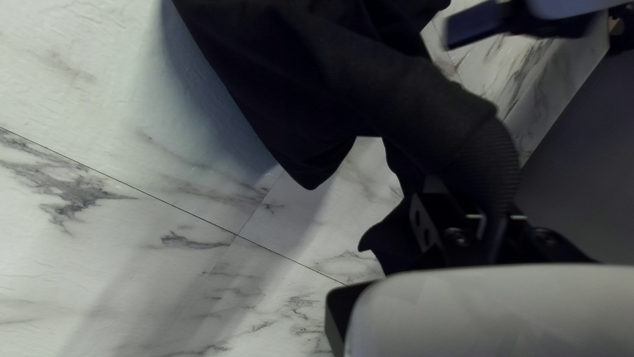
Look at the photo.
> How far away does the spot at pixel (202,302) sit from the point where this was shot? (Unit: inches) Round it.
Roughly 15 in from the viewpoint.
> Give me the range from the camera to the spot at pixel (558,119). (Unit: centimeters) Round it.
Somewhere near 72 cm.
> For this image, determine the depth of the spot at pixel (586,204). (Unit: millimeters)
The camera is 644 mm from the spot at pixel (586,204).
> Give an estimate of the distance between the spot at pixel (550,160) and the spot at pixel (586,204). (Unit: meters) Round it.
Estimated: 0.10 m.
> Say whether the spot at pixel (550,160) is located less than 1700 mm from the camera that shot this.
Yes.
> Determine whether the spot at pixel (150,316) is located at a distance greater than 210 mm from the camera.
Yes.
